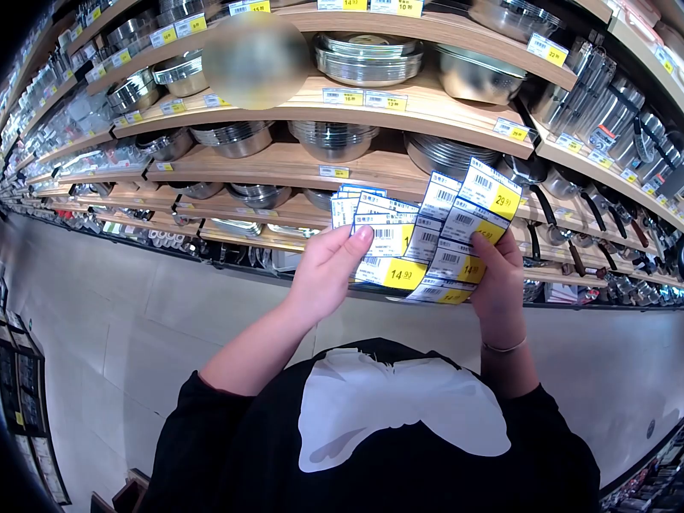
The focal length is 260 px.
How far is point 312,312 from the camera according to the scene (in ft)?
0.72

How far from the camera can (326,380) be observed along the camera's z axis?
218mm

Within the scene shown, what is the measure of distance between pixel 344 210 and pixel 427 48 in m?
0.49

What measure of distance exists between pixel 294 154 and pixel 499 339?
0.70m

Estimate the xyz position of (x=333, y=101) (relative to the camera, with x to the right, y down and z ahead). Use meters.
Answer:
(-0.024, -0.307, 0.457)

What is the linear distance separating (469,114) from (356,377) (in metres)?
0.52

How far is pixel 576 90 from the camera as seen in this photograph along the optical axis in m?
0.30

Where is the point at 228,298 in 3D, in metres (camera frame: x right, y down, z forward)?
(-0.596, 0.218, 1.272)

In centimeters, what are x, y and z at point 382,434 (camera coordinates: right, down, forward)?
(2.8, 13.8, 16.8)

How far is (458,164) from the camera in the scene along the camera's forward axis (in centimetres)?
57.5

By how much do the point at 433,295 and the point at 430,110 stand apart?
1.265 ft

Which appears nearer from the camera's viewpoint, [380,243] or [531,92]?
[380,243]

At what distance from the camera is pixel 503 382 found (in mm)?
259

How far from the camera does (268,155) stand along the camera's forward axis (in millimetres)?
746

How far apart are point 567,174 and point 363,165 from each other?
72.2cm

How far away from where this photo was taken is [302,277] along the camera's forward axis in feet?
0.72

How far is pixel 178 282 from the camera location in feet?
4.53

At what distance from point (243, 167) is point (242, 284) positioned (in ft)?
2.36

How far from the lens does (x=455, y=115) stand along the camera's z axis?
434 millimetres
